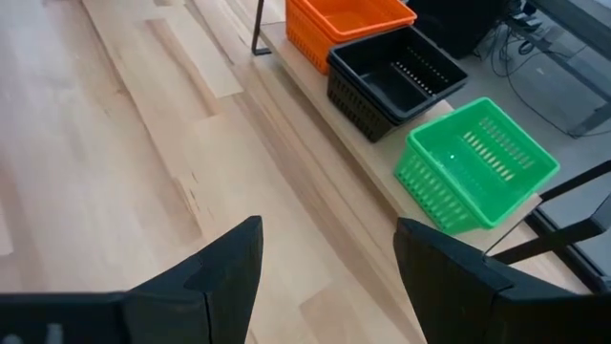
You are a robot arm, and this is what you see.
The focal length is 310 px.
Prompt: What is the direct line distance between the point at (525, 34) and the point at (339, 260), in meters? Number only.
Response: 2.85

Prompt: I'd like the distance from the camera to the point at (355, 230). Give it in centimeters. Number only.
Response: 36

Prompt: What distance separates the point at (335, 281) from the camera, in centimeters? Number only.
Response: 32

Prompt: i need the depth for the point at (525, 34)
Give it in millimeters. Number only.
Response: 2347

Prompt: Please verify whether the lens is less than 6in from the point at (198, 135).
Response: no

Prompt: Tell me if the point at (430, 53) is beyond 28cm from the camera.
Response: yes

